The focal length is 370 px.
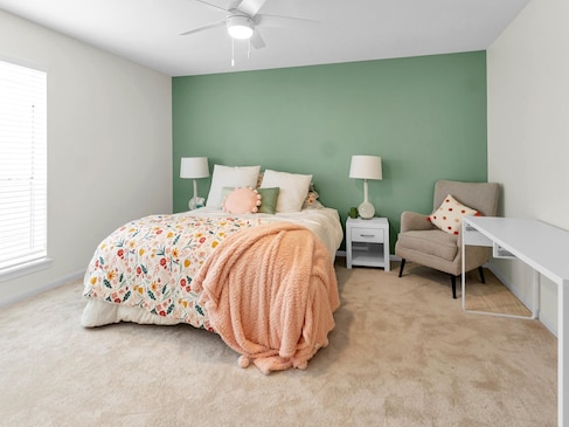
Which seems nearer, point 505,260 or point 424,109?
point 505,260

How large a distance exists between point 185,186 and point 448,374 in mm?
4162

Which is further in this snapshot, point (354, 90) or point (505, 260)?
point (354, 90)

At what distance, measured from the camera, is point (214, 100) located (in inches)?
200

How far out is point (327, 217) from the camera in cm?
400

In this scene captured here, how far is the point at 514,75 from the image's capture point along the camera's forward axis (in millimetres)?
3414

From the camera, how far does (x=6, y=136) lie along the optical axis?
2.97m

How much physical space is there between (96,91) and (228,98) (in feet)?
5.65

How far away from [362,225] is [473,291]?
4.10 ft

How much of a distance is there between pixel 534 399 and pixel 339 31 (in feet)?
10.4

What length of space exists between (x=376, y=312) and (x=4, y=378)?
2.47m

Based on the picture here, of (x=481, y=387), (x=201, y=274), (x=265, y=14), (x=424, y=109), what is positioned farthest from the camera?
(x=424, y=109)

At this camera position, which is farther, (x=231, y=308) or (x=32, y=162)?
(x=32, y=162)

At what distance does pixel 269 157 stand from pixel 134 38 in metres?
2.10

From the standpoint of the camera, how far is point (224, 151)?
201 inches

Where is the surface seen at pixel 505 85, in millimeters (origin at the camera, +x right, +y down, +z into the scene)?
(2076, -1203, 3664)

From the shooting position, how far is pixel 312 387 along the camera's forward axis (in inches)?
75.8

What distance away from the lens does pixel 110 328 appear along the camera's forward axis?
8.51 ft

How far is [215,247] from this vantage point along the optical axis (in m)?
2.42

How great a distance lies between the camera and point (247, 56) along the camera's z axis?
4.26m

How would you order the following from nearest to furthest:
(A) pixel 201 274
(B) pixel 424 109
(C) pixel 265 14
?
(A) pixel 201 274 → (C) pixel 265 14 → (B) pixel 424 109

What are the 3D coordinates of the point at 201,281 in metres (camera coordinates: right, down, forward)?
(-0.53, 0.43, 2.32)

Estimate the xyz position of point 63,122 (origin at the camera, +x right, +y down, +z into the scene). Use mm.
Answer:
(-2123, -874, 3450)
